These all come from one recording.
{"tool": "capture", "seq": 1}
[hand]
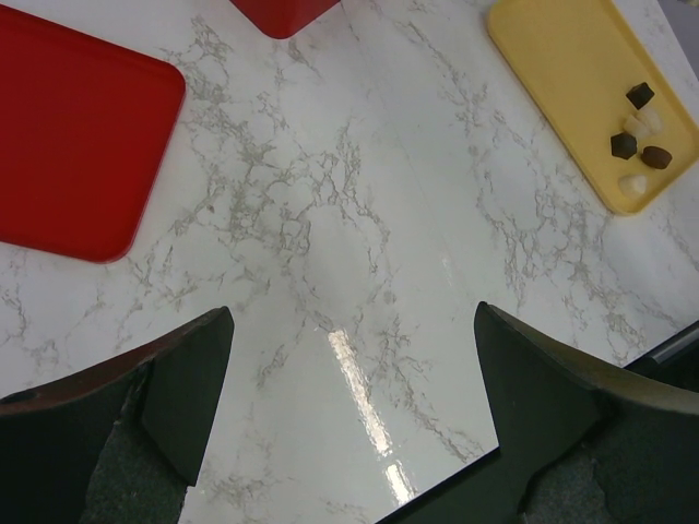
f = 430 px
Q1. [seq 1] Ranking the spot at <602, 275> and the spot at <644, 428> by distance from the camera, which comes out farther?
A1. spot at <602, 275>

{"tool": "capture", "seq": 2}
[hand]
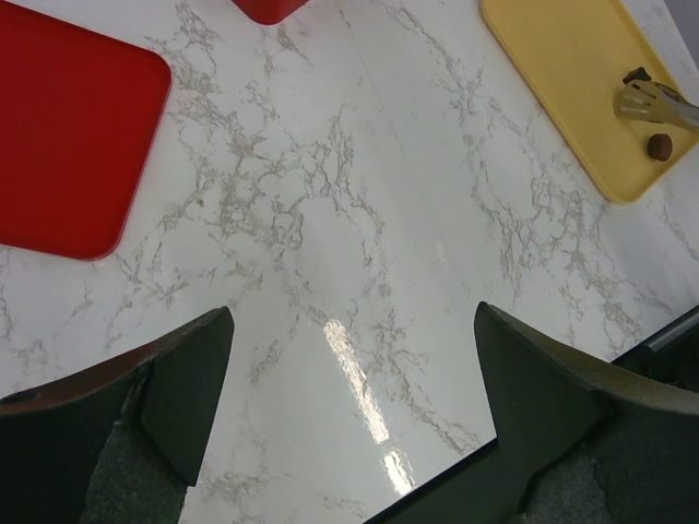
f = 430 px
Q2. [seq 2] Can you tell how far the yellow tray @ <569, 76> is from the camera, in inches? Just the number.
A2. 20.7

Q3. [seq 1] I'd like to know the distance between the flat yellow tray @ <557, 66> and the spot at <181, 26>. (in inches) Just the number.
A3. 17.4

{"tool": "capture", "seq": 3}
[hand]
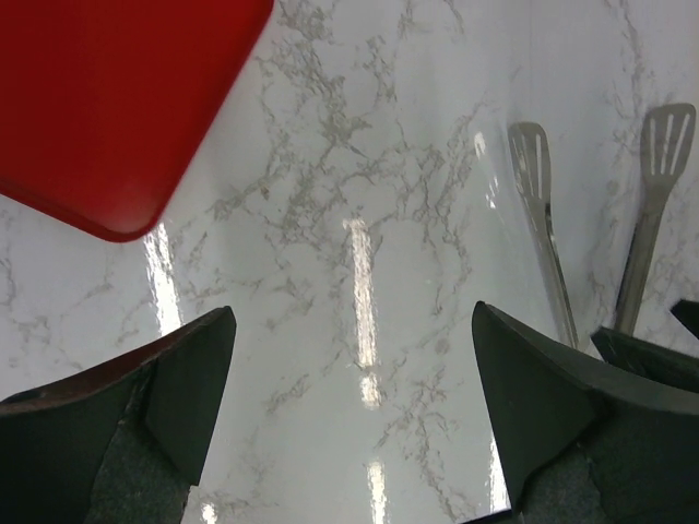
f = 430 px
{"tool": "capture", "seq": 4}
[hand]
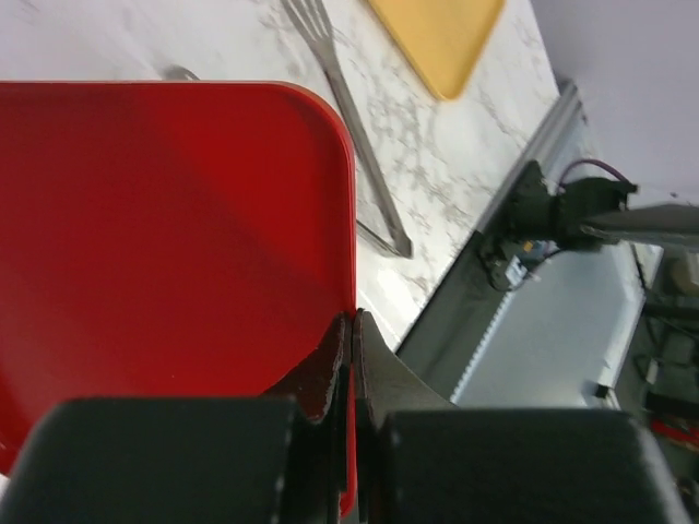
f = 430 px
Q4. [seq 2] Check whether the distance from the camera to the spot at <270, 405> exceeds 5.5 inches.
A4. Yes.

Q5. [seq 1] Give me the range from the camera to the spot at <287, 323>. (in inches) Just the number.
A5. 14.4

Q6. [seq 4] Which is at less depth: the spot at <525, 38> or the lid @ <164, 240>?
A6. lid @ <164, 240>

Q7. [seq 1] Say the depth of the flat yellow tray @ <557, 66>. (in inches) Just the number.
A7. 21.1

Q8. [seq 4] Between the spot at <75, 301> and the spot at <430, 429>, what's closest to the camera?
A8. spot at <430, 429>

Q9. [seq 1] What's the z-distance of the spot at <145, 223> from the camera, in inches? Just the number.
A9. 13.7

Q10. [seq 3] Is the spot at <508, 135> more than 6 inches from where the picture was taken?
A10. Yes.

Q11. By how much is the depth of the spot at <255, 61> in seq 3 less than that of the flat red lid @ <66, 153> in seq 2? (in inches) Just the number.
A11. 2.6

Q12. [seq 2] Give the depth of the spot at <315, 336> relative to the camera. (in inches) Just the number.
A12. 14.4

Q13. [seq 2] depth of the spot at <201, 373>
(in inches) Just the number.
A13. 4.7

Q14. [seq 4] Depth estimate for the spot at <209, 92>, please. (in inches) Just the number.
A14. 5.0

